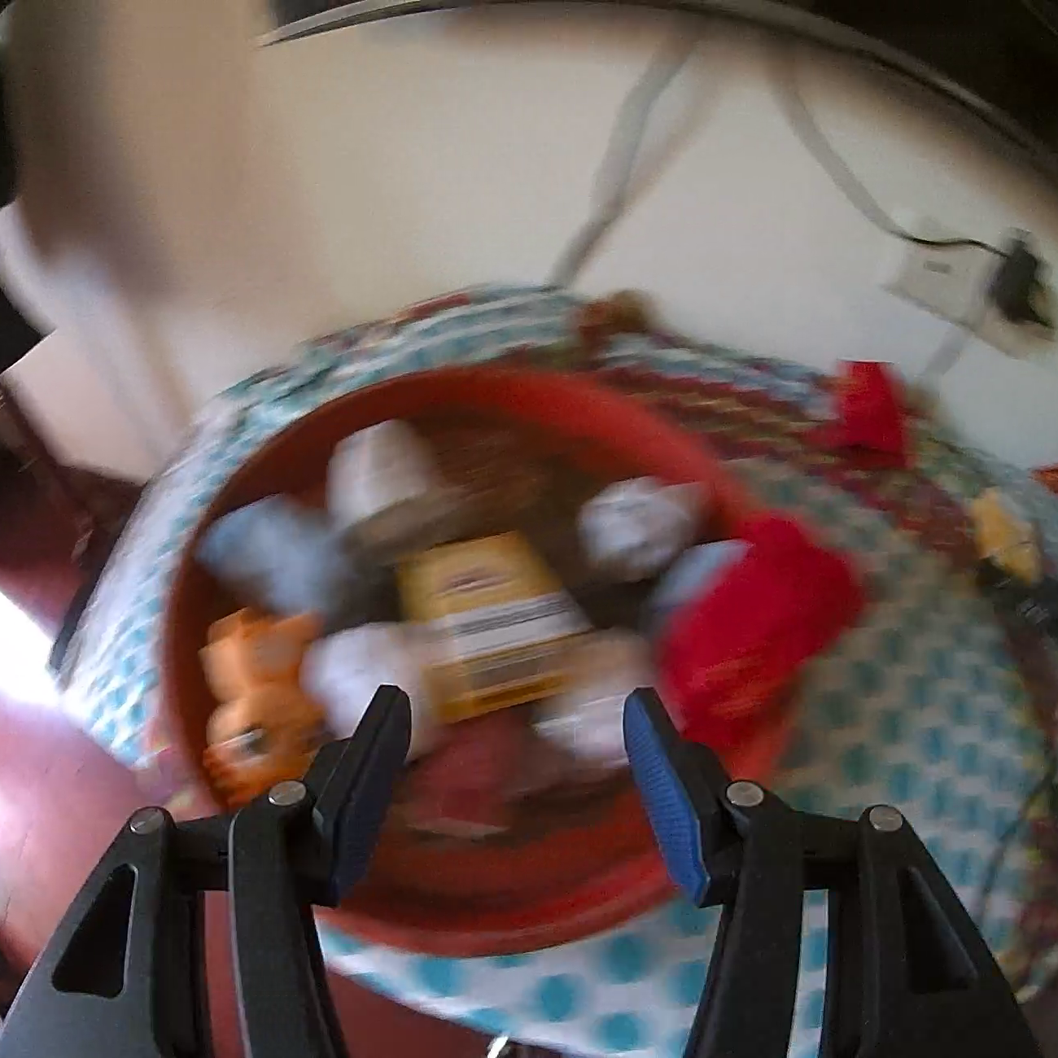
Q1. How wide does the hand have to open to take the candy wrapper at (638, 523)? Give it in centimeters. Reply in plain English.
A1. A gripper closing on the candy wrapper at (638, 523) needs an opening of about 6.2 centimeters.

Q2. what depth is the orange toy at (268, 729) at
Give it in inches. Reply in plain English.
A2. The estimated depth of the orange toy at (268, 729) from the camera is 6.8 inches.

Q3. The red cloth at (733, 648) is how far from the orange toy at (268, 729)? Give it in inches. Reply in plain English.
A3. A straight line from the orange toy at (268, 729) to the red cloth at (733, 648) would be 7.1 inches long.

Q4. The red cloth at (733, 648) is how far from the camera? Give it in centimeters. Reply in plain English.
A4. The red cloth at (733, 648) is at a depth of 16.8 centimeters.

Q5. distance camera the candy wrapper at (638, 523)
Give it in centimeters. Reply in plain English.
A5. The candy wrapper at (638, 523) has a depth from the camera of 24.1 centimeters.

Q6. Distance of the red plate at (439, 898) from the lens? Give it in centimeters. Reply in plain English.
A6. Along the camera's viewing axis, the red plate at (439, 898) is 17.3 centimeters out.

